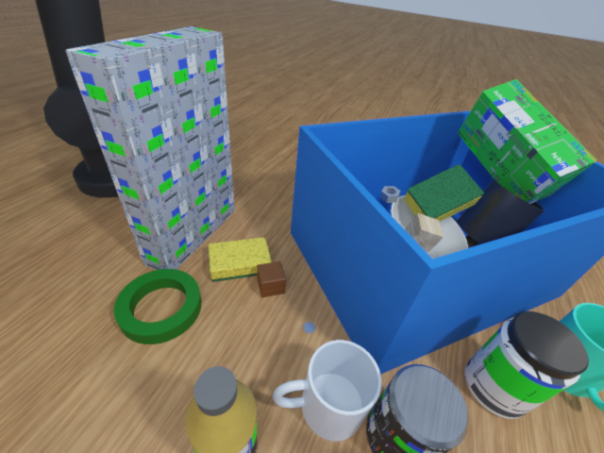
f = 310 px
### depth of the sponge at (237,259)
~0.513 m

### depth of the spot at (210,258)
~0.509 m

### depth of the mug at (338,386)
~0.397 m

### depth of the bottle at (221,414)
~0.228 m

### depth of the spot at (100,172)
~0.634 m

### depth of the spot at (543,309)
~0.526 m

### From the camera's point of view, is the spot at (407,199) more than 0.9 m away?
No

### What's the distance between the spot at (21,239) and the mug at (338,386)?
~0.585 m

